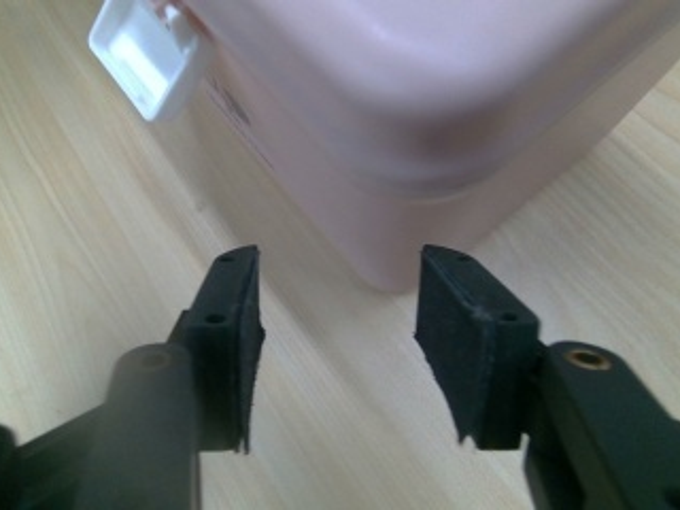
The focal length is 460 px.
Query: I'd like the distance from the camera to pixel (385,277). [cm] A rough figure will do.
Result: 20 cm
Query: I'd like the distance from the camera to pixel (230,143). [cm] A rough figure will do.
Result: 25 cm
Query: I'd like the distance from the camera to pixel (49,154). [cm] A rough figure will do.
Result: 26 cm
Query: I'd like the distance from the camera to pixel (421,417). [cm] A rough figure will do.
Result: 20 cm
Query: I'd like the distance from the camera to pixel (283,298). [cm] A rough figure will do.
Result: 22 cm
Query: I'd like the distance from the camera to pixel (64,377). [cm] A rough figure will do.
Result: 22 cm
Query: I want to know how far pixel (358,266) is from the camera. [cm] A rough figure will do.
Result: 21 cm
